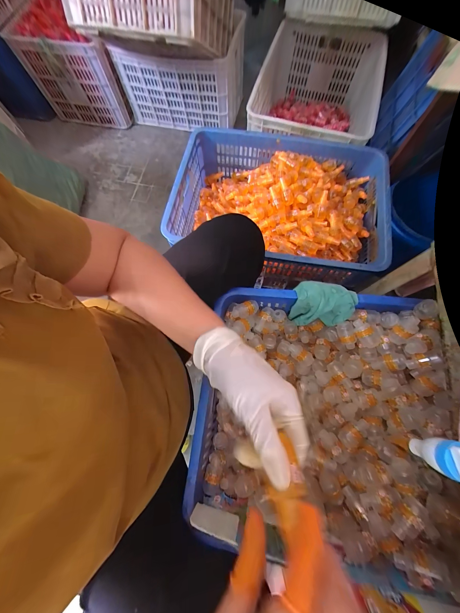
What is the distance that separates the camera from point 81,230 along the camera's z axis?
0.23 meters

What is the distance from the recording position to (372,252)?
0.63 meters

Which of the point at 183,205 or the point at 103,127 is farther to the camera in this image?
the point at 103,127

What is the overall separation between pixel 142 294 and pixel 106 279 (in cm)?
4.5

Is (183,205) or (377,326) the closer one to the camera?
(377,326)

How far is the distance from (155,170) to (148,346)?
3.272ft

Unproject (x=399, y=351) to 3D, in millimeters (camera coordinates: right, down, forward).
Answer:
(320, 86, 419)

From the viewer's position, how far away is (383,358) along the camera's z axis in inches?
16.83

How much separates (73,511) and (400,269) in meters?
0.55

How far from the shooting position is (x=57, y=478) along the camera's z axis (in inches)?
6.51

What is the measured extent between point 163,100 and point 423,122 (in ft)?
3.32

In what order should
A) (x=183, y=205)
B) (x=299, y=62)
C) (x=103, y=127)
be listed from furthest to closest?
(x=103, y=127) → (x=299, y=62) → (x=183, y=205)

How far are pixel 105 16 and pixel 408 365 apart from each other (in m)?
1.20

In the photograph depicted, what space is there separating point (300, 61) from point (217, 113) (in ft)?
1.39

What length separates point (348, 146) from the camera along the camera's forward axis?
0.70 metres

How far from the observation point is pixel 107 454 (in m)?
0.21

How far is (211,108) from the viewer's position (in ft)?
3.35

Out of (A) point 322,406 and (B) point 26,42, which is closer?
(A) point 322,406

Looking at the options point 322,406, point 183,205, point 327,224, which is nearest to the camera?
point 322,406

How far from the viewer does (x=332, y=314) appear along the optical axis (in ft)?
1.48

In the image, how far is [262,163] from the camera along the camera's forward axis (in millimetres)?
773

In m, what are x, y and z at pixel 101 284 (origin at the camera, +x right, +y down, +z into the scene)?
(-0.155, -0.027, 0.267)

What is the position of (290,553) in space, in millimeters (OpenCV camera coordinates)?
(38, 155, 140)
